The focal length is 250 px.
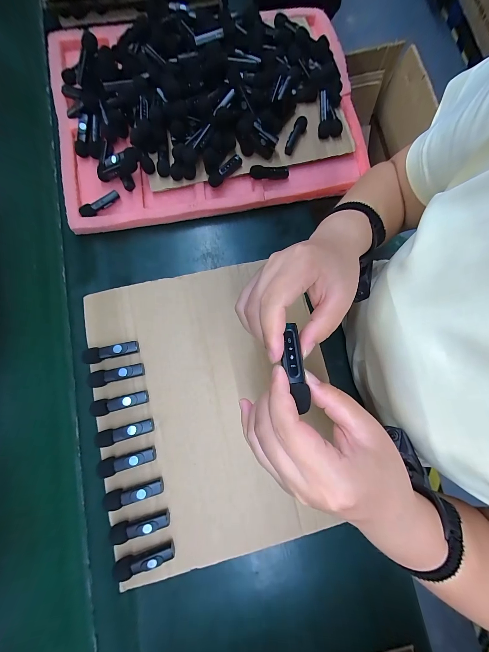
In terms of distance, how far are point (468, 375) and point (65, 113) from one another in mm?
627

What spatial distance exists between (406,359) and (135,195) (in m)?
0.428

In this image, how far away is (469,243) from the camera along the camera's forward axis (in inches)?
7.22

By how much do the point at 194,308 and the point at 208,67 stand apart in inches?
13.70

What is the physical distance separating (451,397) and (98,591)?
0.469m

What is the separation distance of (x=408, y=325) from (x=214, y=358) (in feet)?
0.725

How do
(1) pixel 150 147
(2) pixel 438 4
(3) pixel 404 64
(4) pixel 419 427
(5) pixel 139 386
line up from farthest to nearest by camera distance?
(2) pixel 438 4 → (3) pixel 404 64 → (1) pixel 150 147 → (5) pixel 139 386 → (4) pixel 419 427

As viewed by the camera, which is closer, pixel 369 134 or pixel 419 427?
pixel 419 427

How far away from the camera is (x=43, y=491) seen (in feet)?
1.143

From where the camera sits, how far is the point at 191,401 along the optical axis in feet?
1.040

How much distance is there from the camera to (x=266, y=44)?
409mm

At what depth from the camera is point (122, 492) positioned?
0.920 feet

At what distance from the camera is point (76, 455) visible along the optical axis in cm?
34.8

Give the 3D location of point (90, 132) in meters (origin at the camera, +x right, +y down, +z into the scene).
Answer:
(-0.243, -0.306, 0.390)

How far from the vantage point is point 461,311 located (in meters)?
0.190

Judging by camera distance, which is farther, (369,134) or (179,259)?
(369,134)

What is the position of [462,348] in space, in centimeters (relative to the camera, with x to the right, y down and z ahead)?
(16.8, 1.8, 19.1)

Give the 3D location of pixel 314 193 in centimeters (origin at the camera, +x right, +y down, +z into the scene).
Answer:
(11.5, -21.7, 40.6)

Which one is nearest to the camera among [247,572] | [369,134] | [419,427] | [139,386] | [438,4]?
[419,427]

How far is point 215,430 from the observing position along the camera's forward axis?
0.311 m

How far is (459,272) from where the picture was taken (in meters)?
0.189

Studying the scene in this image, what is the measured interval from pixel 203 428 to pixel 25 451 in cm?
27.0
